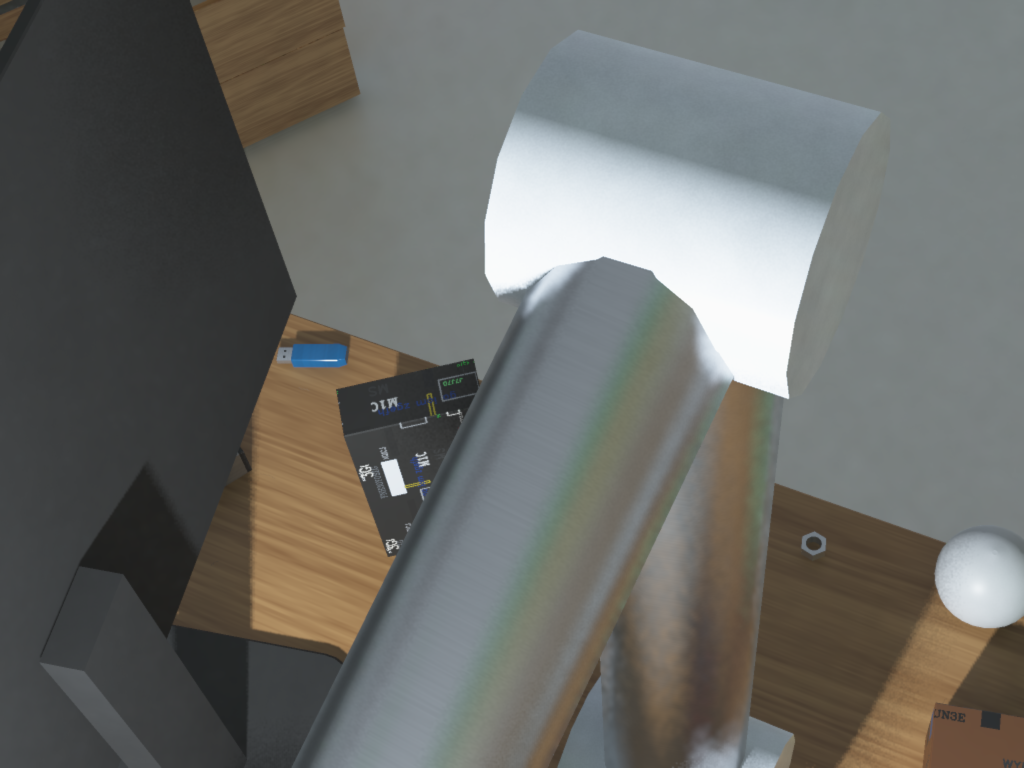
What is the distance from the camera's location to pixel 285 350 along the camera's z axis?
126.2 cm

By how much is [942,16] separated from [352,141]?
0.909 metres

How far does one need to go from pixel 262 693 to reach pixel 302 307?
1.254 metres

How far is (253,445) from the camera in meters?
1.226

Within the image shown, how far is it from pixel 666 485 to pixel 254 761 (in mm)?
626

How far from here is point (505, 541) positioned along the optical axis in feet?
1.686

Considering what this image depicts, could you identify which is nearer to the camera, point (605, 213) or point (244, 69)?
point (605, 213)

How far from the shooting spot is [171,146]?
900mm

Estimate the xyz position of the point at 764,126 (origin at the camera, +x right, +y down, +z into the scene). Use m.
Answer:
(0.079, -0.081, 0.518)

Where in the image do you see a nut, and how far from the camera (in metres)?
(815, 539), 1.131 metres

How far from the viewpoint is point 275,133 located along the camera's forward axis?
8.198 feet

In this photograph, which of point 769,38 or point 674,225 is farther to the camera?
point 769,38

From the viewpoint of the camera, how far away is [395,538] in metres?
1.143

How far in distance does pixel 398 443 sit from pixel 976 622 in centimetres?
38.8

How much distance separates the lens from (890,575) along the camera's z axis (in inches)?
43.90

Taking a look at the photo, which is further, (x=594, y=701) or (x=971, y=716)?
(x=971, y=716)

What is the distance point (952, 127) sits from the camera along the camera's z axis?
2.367m

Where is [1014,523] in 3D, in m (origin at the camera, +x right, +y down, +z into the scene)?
(0.615, 0.171, 2.016)
